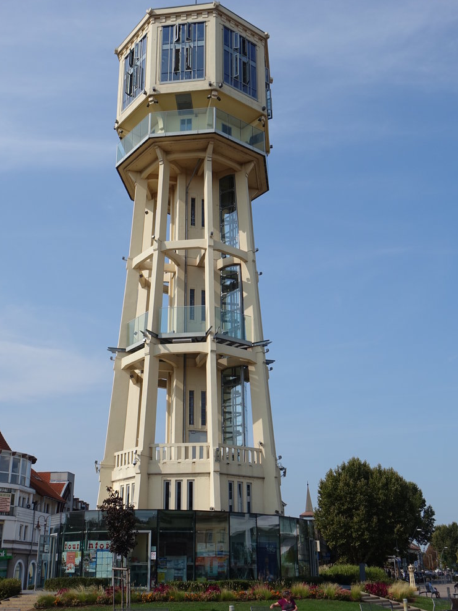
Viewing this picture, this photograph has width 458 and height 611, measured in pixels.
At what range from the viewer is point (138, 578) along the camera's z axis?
90.0 ft

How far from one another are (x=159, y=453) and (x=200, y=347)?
5.70 meters

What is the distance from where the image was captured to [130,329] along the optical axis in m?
35.7

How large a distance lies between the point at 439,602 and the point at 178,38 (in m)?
33.7

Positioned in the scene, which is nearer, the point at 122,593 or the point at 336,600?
the point at 122,593

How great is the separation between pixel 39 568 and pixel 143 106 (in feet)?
90.2

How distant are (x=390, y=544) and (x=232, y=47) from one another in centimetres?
4102

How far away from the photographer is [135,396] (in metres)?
35.0

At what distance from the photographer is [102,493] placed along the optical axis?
3251 cm

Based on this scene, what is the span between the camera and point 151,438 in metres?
31.8

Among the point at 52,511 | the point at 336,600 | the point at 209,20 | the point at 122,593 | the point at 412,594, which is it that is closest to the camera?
the point at 122,593

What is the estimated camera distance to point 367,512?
2132 inches

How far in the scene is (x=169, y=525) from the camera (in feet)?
93.2

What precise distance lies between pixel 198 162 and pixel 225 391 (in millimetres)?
13447

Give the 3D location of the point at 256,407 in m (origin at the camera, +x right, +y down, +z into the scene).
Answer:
(1.41, 5.30, 33.73)

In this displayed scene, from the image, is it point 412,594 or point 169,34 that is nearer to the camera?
point 412,594

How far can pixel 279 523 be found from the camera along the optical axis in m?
30.2

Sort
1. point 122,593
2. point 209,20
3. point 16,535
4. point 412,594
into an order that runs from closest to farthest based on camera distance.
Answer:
point 122,593
point 412,594
point 209,20
point 16,535

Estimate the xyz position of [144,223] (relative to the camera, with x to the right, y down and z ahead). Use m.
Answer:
(-5.12, -4.97, 39.47)

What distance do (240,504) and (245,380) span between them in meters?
7.44

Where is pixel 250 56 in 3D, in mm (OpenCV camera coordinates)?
(1304, -15128, 39970)

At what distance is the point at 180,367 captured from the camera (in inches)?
1424

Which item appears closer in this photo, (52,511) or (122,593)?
(122,593)
